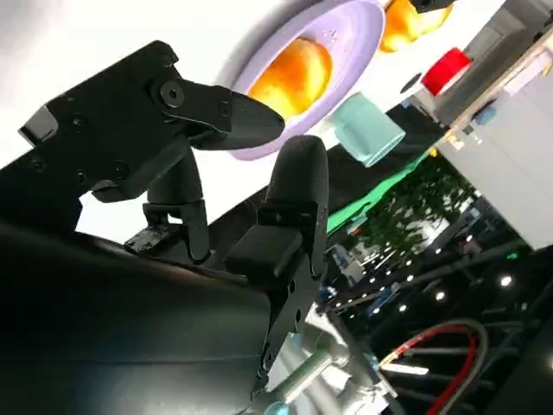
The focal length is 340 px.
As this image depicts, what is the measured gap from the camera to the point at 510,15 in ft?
6.030

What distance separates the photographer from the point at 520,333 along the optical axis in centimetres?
331.3

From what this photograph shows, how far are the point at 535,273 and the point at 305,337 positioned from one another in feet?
12.078

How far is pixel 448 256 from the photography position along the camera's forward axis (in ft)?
14.814

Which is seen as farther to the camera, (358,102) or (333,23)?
(358,102)

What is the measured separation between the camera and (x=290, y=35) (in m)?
0.243

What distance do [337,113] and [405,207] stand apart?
12.679 ft

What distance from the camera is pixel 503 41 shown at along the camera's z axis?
187.1 cm

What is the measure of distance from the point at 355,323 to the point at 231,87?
559.1 cm

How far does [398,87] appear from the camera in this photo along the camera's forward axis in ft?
2.192

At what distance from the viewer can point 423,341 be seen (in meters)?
4.614

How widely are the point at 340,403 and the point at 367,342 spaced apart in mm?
3990

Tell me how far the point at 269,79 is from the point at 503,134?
2.625 metres

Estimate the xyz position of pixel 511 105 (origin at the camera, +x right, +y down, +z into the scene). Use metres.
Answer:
(1.531, -0.694, 2.192)

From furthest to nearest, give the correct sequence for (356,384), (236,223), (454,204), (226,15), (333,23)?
(454,204) → (356,384) → (236,223) → (333,23) → (226,15)

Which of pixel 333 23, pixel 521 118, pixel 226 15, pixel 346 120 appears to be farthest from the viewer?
pixel 521 118

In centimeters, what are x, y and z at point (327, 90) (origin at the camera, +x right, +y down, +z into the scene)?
(6.0, -14.2, 39.8)

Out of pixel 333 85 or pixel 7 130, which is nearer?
pixel 7 130

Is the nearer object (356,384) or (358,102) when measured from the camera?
(358,102)

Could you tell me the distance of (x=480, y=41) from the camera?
1922mm

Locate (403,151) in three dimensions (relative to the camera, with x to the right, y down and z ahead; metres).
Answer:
(0.403, -0.188, 1.073)

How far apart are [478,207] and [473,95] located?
278.2cm

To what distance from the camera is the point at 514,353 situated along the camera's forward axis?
3308mm
